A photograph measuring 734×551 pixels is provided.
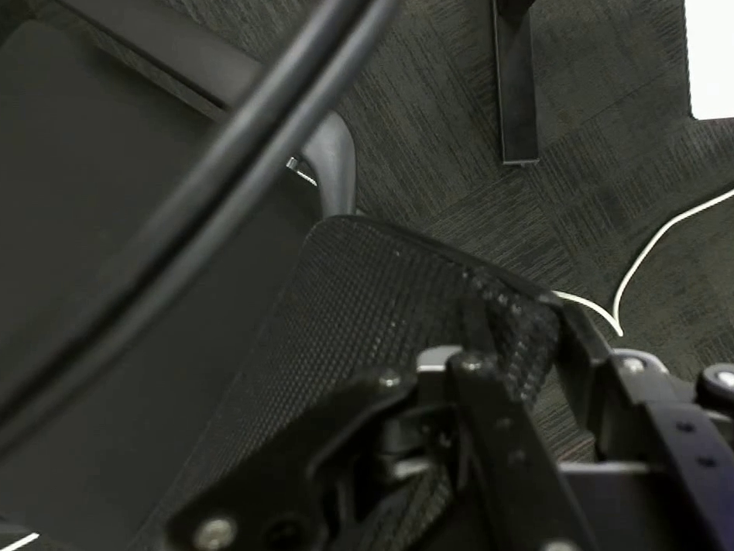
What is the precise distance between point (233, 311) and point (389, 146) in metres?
0.563

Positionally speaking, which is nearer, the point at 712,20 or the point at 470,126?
the point at 712,20

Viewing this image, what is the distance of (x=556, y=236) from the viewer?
112.5 centimetres

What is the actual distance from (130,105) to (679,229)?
1.033 metres

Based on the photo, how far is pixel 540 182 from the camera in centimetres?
111.3

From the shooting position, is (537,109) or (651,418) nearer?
(651,418)

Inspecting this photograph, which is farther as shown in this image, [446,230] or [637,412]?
[446,230]

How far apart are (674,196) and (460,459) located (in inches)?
47.87

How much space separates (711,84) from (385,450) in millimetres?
336

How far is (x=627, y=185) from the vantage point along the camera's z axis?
3.686 feet

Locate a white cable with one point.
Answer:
(681, 218)

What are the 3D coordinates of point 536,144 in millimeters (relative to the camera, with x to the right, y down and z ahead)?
(318, -246, 1045)

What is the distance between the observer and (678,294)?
114.0 cm

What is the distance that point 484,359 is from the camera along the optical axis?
12.7 cm

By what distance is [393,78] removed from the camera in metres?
1.067

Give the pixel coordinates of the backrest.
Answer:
(379, 290)

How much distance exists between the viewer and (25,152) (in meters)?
0.618

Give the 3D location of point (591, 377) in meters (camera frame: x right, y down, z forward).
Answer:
(0.056, 0.026, 0.138)

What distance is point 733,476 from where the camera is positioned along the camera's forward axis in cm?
8.1
